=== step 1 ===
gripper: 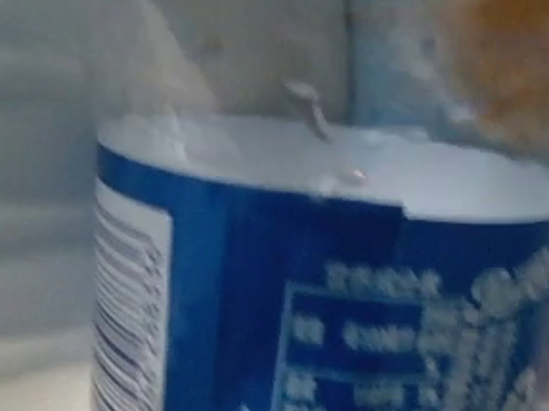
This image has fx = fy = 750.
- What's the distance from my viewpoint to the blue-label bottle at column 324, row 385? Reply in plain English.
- 6.8 centimetres from the camera.
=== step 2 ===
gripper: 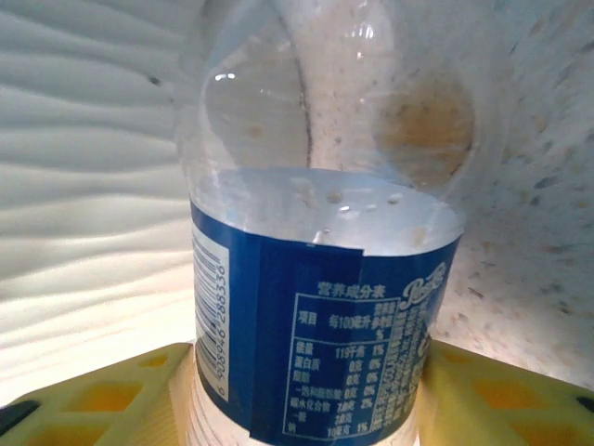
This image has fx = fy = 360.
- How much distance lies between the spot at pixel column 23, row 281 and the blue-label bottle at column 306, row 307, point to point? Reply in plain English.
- About 8.4 centimetres.
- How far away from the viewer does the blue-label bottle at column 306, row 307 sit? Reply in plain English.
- Close to 5.8 centimetres.
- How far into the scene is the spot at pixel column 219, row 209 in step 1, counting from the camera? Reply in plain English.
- The spot at pixel column 219, row 209 in step 1 sits about 6.9 centimetres away.
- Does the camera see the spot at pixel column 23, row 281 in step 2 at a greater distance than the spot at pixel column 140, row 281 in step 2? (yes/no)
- No
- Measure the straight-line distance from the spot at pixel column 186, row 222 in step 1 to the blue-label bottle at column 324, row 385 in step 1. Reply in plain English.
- Roughly 2.0 centimetres in a straight line.
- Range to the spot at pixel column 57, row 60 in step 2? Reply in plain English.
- About 9.8 centimetres from the camera.
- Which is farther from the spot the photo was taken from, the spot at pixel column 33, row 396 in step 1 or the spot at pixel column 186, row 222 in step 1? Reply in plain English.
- The spot at pixel column 33, row 396 in step 1 is deeper.
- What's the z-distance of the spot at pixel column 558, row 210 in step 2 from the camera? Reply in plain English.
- I'd estimate 8.9 centimetres.
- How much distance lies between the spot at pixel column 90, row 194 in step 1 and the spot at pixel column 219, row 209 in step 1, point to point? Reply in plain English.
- Close to 3.1 centimetres.
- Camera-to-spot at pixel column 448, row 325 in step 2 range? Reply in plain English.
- Estimated at 11.6 centimetres.
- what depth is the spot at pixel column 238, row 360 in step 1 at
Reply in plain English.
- 7.0 centimetres, roughly.
